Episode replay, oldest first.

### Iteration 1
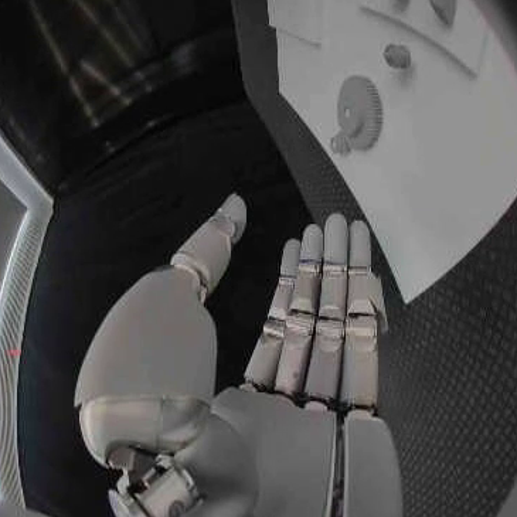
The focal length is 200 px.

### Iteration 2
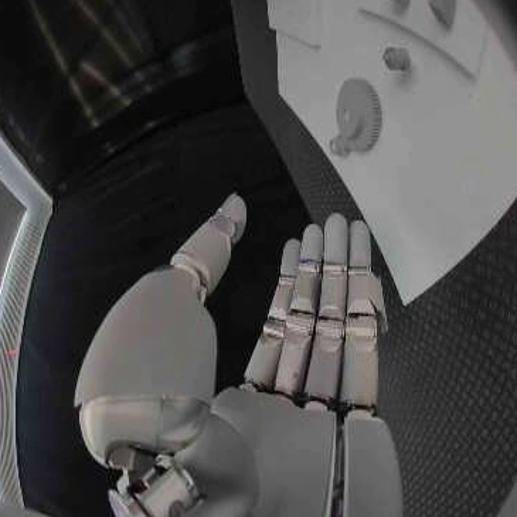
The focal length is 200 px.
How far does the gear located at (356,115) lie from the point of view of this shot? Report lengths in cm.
15.5
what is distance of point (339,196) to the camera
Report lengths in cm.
25.5
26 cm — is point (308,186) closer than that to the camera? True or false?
False
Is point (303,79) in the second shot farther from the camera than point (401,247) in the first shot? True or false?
True
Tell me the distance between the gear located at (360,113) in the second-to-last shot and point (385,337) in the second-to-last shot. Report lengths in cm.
20.5
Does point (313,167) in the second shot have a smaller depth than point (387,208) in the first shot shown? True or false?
False
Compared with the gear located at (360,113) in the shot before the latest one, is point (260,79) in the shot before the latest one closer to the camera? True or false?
False
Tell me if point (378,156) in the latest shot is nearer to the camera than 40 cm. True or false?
True
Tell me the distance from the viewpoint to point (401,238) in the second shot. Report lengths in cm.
15.8
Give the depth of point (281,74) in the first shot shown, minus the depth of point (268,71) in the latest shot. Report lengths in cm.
-4.9
